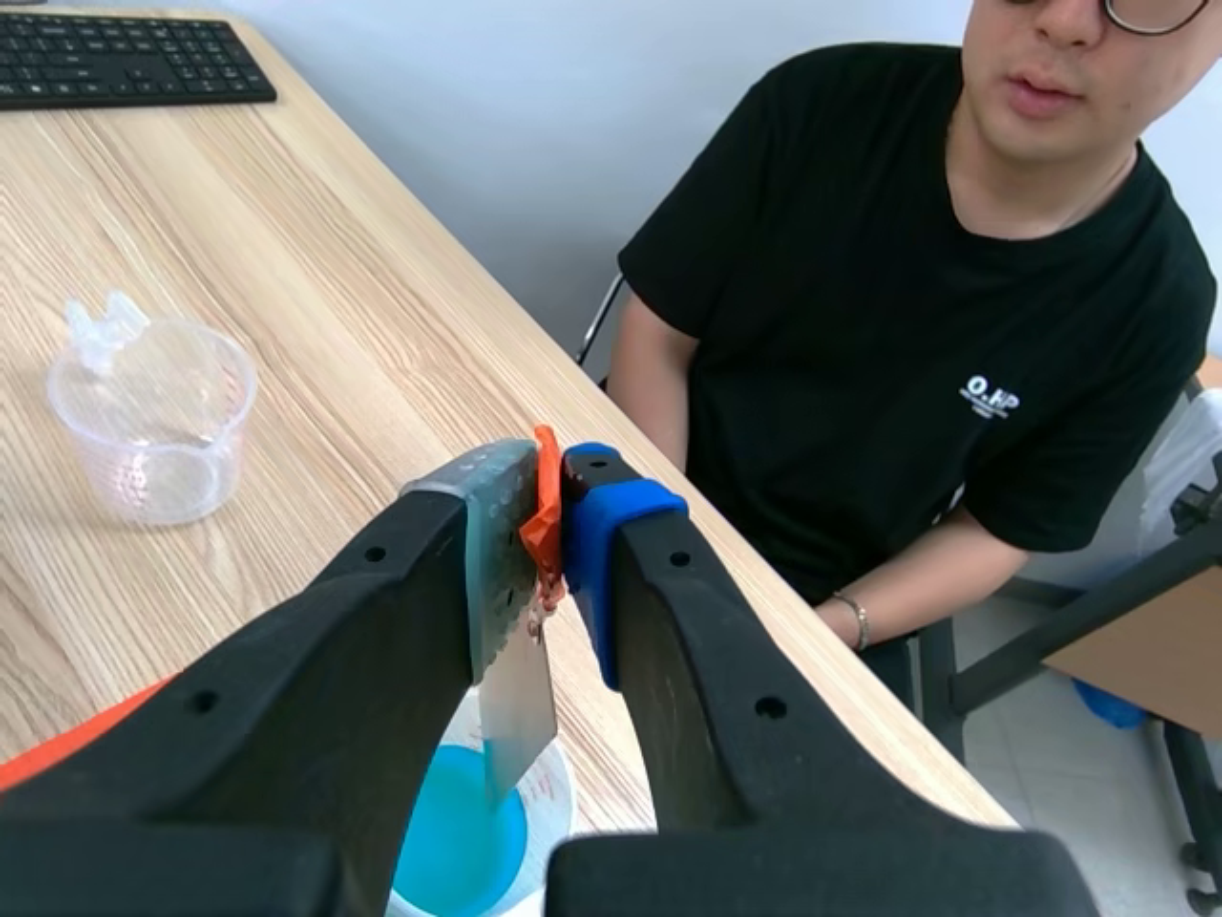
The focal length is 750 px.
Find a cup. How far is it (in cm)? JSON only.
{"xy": [149, 396], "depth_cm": 43.3}
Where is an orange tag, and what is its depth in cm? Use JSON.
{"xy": [541, 533], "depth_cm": 11.6}
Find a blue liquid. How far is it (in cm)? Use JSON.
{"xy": [464, 845], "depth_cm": 36.5}
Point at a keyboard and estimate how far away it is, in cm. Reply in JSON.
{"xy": [62, 62], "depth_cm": 61.3}
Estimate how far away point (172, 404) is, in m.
0.444
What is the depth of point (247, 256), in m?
0.576
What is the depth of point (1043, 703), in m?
1.640
